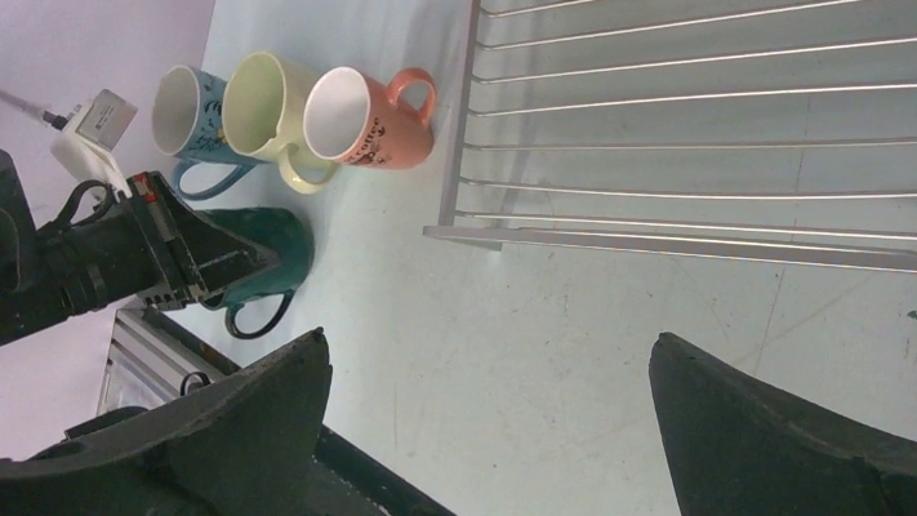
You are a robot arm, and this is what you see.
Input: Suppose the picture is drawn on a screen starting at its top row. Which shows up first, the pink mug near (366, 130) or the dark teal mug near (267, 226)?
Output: the pink mug
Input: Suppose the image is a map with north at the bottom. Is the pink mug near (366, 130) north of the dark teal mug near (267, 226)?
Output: no
